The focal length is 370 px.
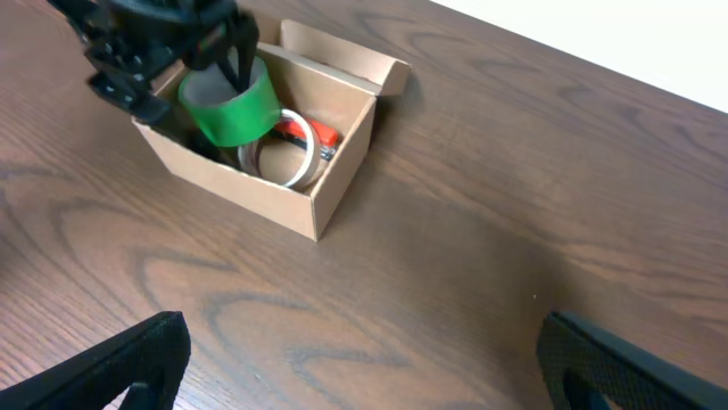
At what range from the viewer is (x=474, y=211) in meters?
0.431

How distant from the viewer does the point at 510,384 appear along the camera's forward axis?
34.7cm

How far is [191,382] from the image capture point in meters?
0.329

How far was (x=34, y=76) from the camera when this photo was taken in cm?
47.7

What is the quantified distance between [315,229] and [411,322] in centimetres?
13.3

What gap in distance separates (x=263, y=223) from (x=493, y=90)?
366 mm

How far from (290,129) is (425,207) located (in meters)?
0.181

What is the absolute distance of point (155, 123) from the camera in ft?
0.904

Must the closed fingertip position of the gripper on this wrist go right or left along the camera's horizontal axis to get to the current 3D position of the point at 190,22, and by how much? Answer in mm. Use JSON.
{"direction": "left", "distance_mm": 114}

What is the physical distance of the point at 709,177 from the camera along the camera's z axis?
0.478 meters

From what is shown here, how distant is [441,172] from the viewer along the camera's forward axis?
0.453 meters

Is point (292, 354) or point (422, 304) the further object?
point (422, 304)

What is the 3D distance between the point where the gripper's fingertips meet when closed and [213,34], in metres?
0.256

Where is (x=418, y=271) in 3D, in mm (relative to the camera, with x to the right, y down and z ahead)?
(61, 72, 392)

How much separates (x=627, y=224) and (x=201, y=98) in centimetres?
49.1

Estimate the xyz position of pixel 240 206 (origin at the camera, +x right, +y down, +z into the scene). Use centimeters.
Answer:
(-13.4, 0.4, 41.2)

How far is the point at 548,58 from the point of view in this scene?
0.563 meters

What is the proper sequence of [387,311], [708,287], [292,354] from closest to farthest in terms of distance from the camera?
[292,354] → [387,311] → [708,287]

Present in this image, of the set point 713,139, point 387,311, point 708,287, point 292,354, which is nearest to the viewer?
point 292,354

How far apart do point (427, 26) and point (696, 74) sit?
0.388 m

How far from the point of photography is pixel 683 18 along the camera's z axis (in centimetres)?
48.0

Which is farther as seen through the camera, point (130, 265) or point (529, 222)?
point (529, 222)

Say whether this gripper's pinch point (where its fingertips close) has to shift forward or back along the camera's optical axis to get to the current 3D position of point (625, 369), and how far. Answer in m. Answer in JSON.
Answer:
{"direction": "back", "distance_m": 0.030}

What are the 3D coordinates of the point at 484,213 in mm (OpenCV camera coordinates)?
(144, 12, 430)

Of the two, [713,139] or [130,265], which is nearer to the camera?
[130,265]

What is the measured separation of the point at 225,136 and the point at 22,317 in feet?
0.841

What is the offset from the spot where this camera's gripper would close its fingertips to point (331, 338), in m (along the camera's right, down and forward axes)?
(-0.028, 0.095, 0.260)
